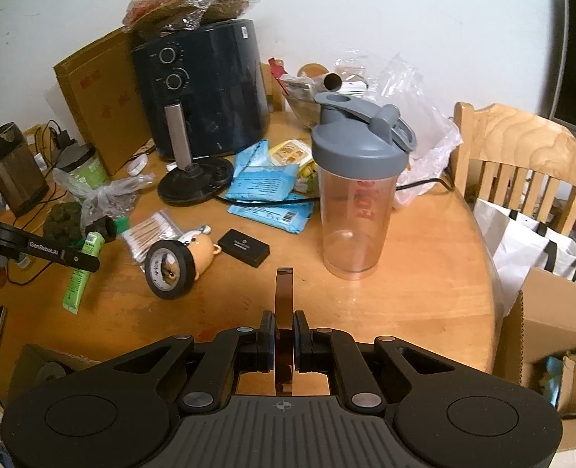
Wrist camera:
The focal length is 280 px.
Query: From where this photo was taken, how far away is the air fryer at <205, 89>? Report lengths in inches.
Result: 19.4 in
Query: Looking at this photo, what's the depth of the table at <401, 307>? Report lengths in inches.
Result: 12.4 in
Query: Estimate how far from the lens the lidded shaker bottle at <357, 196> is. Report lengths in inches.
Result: 10.2 in
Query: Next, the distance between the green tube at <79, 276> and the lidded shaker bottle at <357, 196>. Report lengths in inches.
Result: 12.3 in
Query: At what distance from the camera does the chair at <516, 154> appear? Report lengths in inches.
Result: 17.7 in
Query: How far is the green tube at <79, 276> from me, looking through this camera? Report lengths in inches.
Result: 10.4 in
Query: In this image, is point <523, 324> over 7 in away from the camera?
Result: yes
